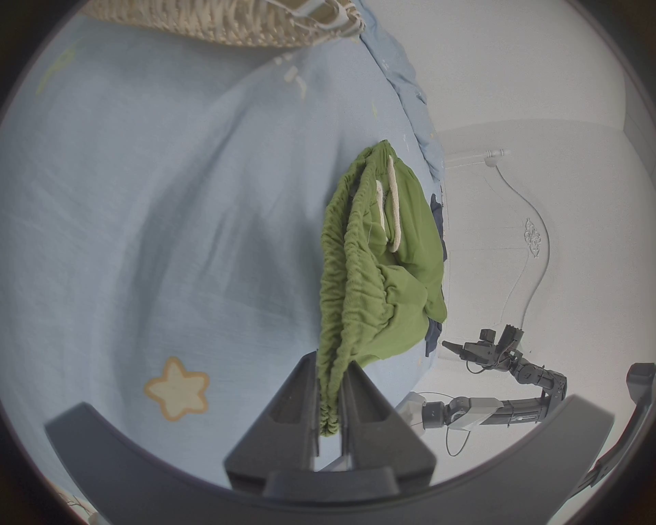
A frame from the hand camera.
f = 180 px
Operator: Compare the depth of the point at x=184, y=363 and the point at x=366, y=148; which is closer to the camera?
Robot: Looks like the point at x=184, y=363.
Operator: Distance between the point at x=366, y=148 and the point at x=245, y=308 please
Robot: Somewhere around 23.9cm.
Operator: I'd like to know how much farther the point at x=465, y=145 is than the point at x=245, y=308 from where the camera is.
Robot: Depth difference is 98.9cm.
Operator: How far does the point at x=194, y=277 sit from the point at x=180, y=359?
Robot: They're about 4.3cm apart.
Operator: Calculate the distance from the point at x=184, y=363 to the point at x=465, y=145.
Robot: 191.4cm or so.
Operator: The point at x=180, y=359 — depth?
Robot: Its depth is about 6.6cm.
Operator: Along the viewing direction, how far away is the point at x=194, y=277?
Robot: 7.5cm or so.
